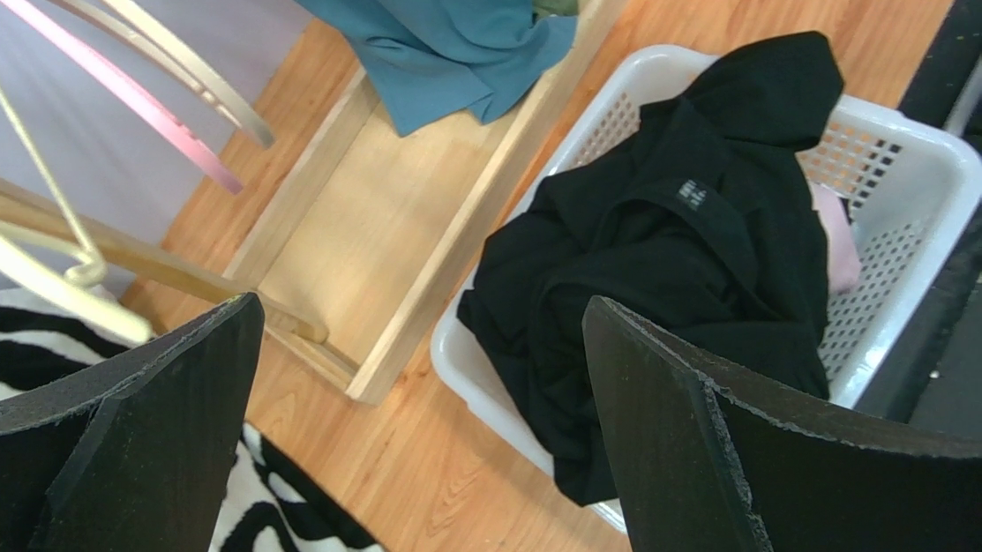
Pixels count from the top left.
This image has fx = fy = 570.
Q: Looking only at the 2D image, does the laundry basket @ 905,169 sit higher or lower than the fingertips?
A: higher
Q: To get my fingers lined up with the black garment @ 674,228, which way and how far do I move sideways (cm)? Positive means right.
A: 16.1
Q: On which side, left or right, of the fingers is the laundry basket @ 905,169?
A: right
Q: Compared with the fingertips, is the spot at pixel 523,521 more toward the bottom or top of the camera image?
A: bottom
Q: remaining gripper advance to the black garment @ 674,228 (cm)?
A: 16.4
